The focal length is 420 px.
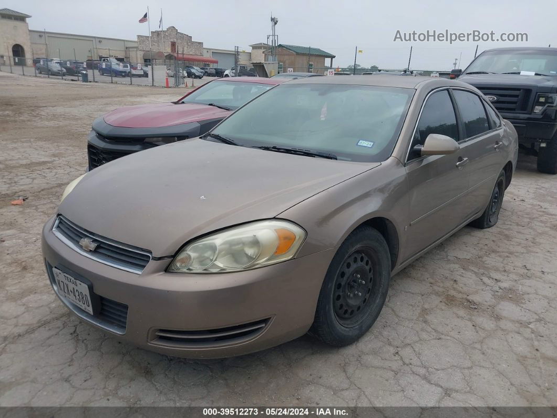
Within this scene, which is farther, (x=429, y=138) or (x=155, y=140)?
(x=155, y=140)

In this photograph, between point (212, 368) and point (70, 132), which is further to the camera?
point (70, 132)

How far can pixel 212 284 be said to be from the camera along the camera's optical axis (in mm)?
1906

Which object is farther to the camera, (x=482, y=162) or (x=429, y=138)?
(x=482, y=162)

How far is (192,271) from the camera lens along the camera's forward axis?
196 cm

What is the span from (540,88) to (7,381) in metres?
8.04

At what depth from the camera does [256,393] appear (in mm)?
2189

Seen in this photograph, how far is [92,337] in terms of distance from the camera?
2588 millimetres

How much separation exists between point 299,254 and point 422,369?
106 centimetres

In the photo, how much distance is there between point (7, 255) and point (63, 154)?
4.34 metres

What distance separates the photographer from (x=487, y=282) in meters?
3.51

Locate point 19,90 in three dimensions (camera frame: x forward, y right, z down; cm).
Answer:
(2038, -1244, -571)

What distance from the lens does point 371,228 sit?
2.54 metres

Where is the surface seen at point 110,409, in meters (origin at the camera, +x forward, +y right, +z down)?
(2.06, -0.82, 0.97)

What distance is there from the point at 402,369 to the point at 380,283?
21.1 inches

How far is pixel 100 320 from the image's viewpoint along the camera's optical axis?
84.7 inches

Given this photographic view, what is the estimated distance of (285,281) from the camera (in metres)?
2.03

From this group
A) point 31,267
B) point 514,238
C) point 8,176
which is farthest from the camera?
point 8,176

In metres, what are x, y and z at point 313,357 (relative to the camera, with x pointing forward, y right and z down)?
(2.47, 0.21, 0.87)

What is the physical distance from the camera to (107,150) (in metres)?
4.91

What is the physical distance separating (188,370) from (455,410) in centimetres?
140

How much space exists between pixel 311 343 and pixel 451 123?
215 cm

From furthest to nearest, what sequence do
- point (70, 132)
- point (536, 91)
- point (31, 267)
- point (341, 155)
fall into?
point (70, 132), point (536, 91), point (31, 267), point (341, 155)
